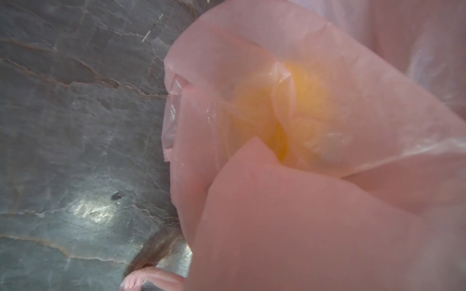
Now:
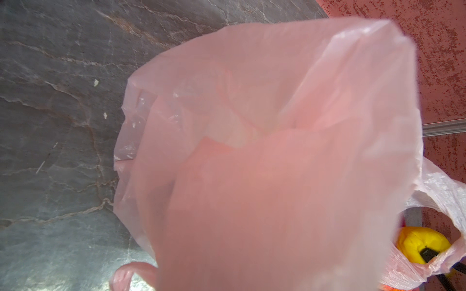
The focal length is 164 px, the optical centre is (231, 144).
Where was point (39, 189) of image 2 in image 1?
[143, 60]
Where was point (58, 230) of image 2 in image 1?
[156, 109]
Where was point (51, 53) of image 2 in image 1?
out of view
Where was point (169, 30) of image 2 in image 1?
out of view
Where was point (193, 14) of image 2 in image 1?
out of view
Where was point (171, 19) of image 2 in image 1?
out of view
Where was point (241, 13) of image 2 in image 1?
out of view
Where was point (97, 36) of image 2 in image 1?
out of view
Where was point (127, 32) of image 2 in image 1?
out of view
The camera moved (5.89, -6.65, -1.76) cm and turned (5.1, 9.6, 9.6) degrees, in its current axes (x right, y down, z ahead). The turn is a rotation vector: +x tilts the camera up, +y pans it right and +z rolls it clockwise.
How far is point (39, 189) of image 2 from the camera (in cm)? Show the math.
Match in image 1: (143, 60)
Lens distortion: small
Without the rotation = (143, 60) rotated by (-5.1, -9.6, -9.6) degrees = (95, 88)
Shift in y = 88 - 189 = -101 px
Pixels from centre = 88 - 144 = -56 px
Depth = (focal length * move down - pixels from centre * move ahead) / shift = (164 * (-6.65) - (-56) * (-1.76)) / (-101) = (-1090.6 - 98.56) / (-101) = -1189.16 / (-101) = 11.8 cm
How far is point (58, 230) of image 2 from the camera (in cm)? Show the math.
Match in image 1: (156, 109)
Lens distortion: small, but non-square pixels can throw off triangulation
Estimated depth ~ 12.8 cm
